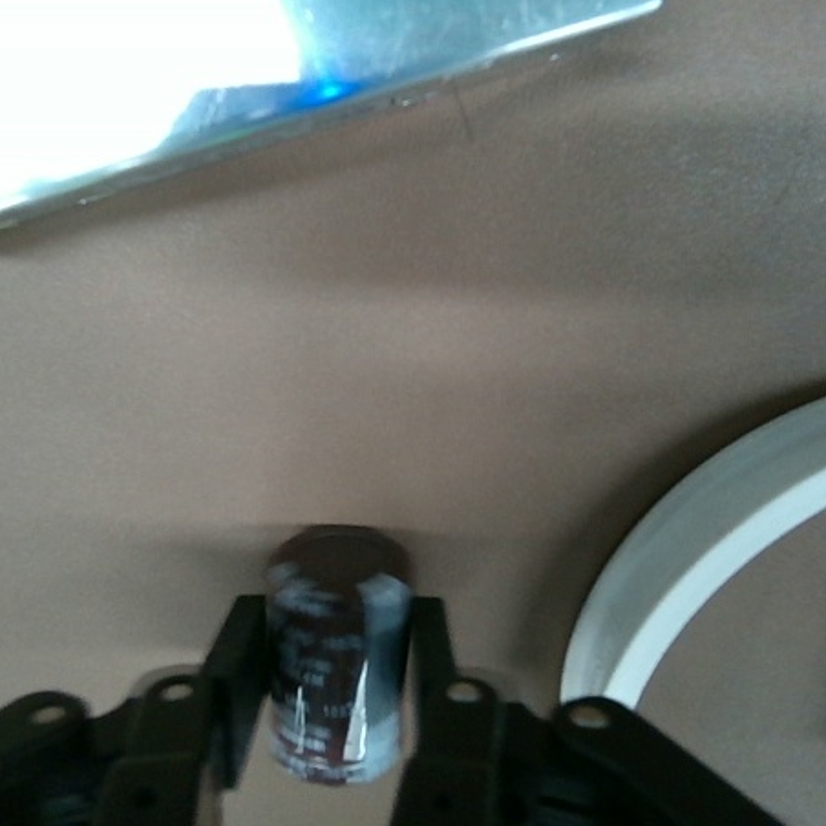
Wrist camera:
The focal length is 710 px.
Q: real length of the capacitor (cm)?
A: 5.2
Q: The capacitor width (cm)?
A: 2.7
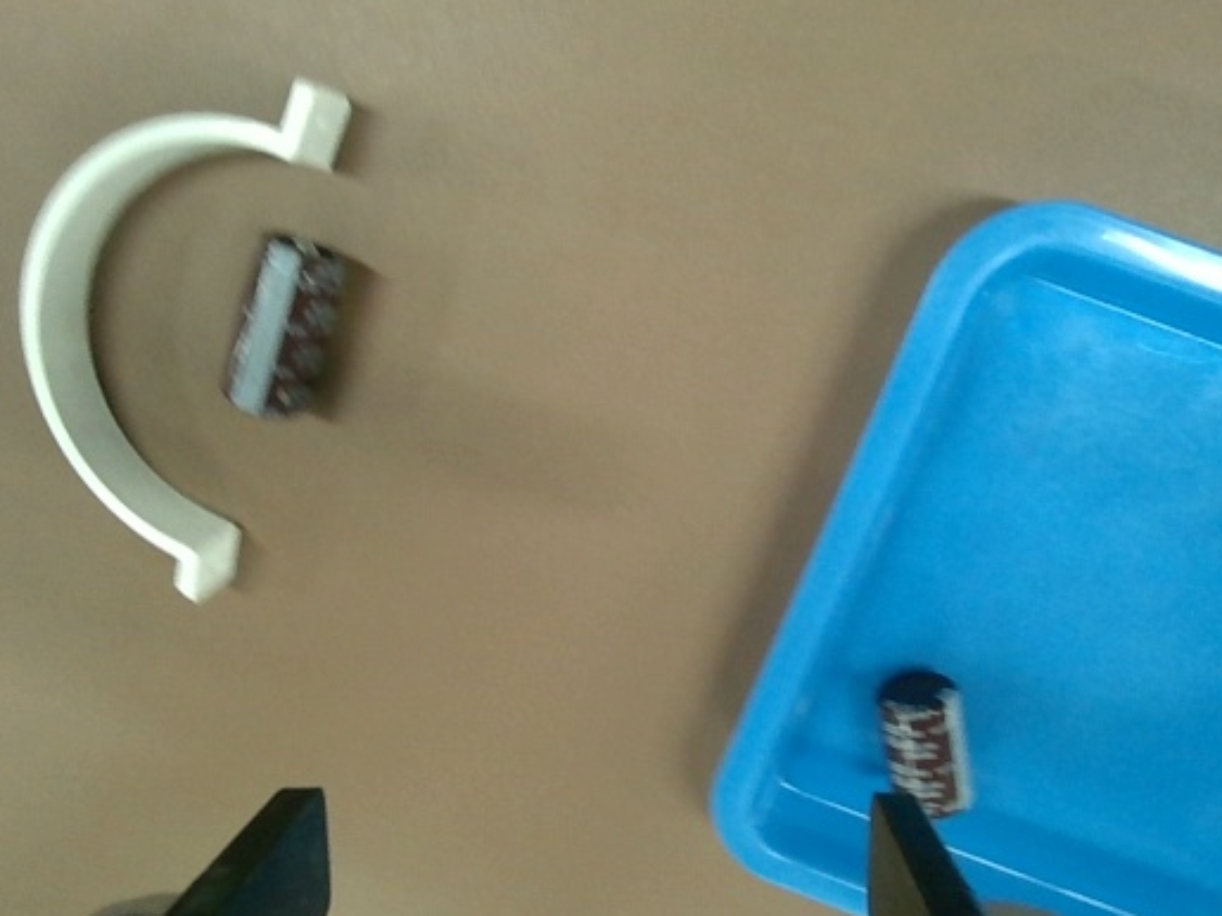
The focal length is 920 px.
Q: real length of the small dark electrolytic capacitor (cm)?
A: 5.2
Q: The small dark electrolytic capacitor width (cm)?
A: 2.7
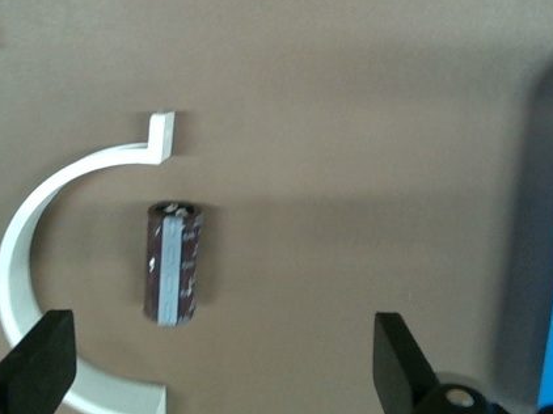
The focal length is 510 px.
Q: real length of the brown electrolytic capacitor (cm)?
A: 6.6
Q: The brown electrolytic capacitor width (cm)?
A: 2.7
